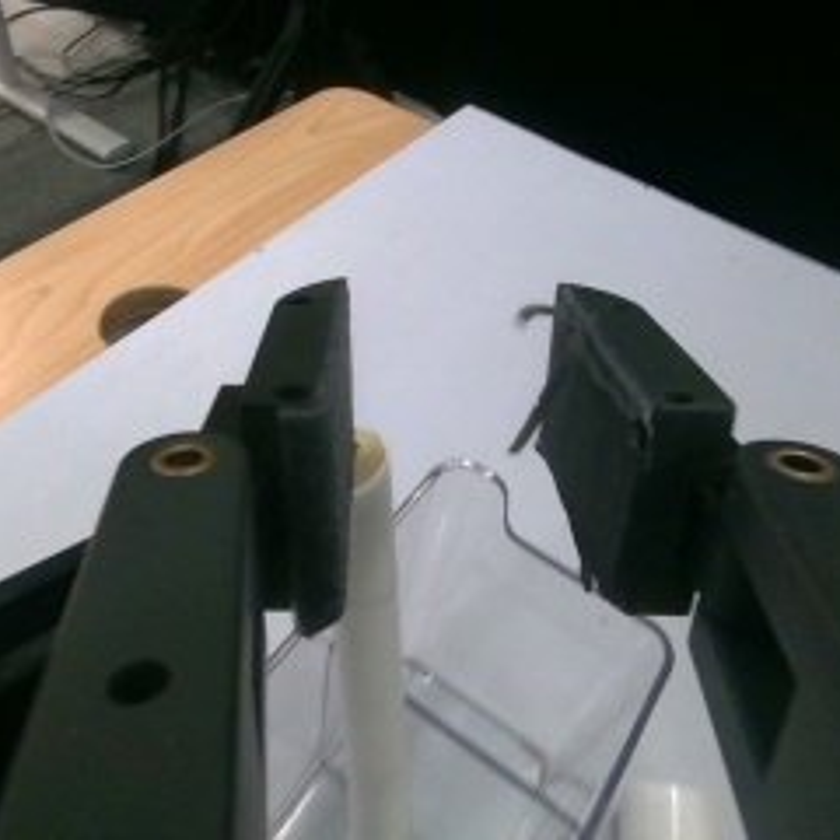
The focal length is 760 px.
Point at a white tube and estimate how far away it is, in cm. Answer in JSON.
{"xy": [369, 666], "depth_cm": 13.0}
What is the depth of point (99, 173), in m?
1.464
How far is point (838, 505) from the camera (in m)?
0.072
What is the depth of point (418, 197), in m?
0.409
